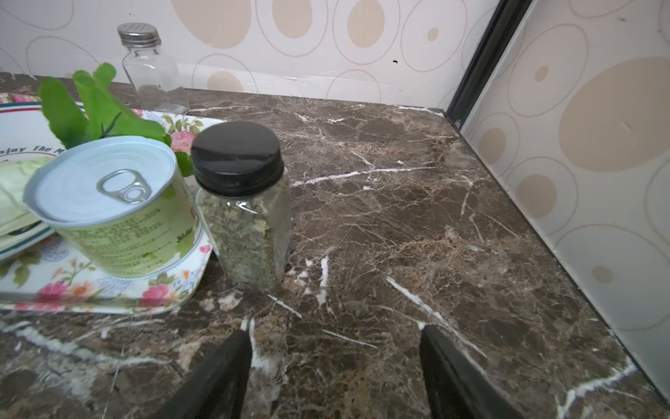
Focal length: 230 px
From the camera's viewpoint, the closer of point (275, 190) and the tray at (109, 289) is point (275, 190).
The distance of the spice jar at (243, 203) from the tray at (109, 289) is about 13.2 cm.
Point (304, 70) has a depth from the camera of 39.5 cm.
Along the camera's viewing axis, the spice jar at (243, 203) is 11.4 cm out.
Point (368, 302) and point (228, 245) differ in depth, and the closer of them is point (228, 245).
